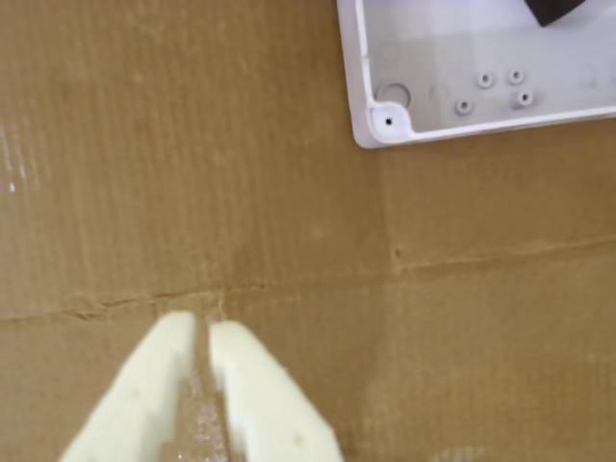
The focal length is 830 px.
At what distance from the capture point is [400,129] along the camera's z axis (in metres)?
0.214

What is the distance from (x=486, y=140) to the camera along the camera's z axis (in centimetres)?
25.0

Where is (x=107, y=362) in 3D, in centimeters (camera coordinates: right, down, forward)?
(-5.9, 4.2, 24.1)

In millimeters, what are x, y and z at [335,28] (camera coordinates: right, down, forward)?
(8, -60, 255)

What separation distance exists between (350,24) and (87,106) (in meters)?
0.084

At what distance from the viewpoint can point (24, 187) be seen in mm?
247

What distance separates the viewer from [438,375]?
0.245 metres

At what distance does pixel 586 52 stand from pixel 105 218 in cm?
15.4

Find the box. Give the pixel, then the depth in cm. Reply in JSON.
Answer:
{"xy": [371, 126], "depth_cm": 21.5}

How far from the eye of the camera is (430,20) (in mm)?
251

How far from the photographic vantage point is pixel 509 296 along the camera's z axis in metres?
0.246

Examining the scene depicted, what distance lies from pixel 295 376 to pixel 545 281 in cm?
8.0

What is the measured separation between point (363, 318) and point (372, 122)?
62mm

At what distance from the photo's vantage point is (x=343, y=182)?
0.247 meters

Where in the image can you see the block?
(553, 11)

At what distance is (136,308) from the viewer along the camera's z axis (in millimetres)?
243
